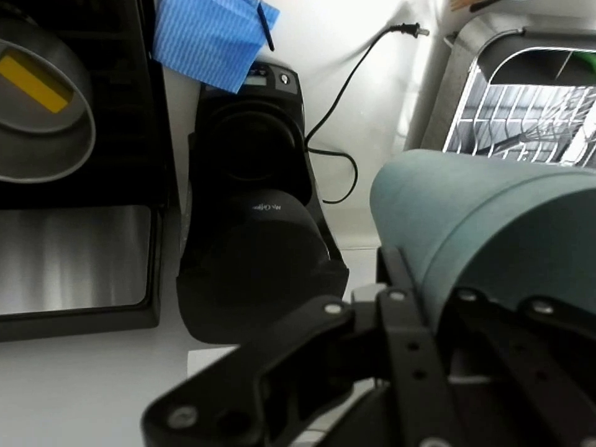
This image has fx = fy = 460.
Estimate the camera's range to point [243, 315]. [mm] 562 mm
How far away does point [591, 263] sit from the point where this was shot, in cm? 17 cm
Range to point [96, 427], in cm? 59 cm
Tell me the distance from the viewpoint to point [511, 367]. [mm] 88 mm
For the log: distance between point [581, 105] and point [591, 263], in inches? 28 in
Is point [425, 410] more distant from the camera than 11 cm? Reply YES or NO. NO
